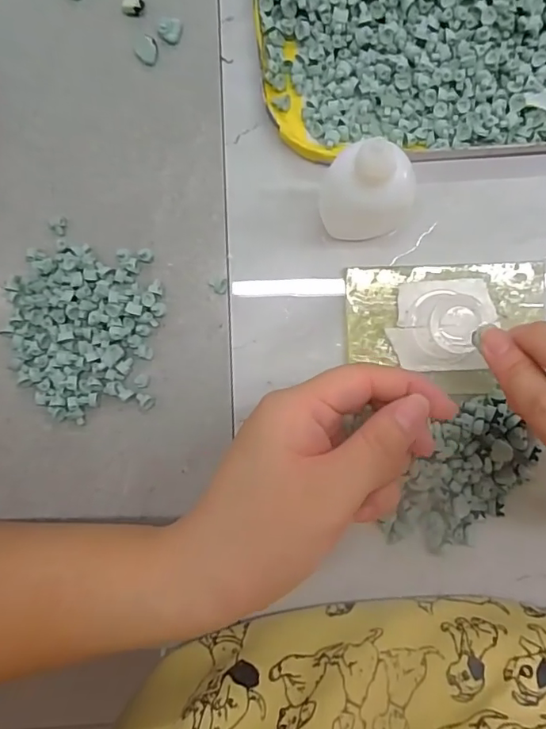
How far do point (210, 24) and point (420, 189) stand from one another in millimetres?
142

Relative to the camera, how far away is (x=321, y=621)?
260 millimetres

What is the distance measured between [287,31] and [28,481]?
277 millimetres

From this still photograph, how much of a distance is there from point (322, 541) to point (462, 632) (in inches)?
4.58

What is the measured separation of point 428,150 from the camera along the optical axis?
251 millimetres

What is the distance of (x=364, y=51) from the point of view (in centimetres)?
25.4

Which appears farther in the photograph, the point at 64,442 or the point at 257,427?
the point at 64,442

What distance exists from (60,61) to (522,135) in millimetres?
250

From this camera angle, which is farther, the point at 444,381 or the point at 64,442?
the point at 64,442

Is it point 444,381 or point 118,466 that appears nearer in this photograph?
point 444,381

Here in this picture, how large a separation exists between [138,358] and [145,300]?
32 mm

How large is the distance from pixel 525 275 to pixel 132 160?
218 mm

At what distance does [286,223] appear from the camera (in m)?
0.27

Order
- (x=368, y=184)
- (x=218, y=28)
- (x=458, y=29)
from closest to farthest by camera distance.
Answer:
(x=368, y=184) → (x=458, y=29) → (x=218, y=28)

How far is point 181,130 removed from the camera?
274 mm

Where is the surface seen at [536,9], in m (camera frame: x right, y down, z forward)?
(0.133, -0.179, 0.234)

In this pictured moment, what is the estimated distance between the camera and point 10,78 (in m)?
0.29

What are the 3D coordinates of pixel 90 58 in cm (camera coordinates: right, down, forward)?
(-9.5, -16.5, 27.9)

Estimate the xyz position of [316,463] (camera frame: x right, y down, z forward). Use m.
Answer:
(0.018, 0.036, 0.186)

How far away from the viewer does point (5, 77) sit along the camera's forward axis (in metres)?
0.29

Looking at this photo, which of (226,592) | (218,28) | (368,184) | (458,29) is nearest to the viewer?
(226,592)

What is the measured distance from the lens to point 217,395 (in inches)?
10.93

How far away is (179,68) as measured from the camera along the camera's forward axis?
27.3 centimetres
